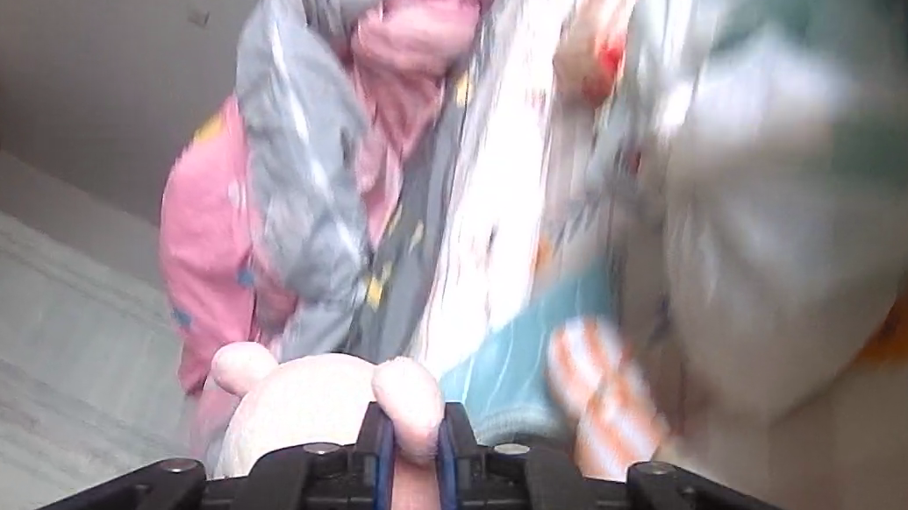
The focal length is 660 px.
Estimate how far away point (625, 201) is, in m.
0.374
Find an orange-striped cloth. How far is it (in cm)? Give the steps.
Pixel: (592, 369)
Endpoints: (568, 413), (643, 377)
Apparent size = √((643 - 568)² + (413 - 377)²) = 83 px
Real size ≈ 4.3 cm
Depth = focal length × real size / apparent size = 660 × 4.3 / 83 = 34.2 cm
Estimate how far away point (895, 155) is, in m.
0.160
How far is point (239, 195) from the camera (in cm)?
131.3
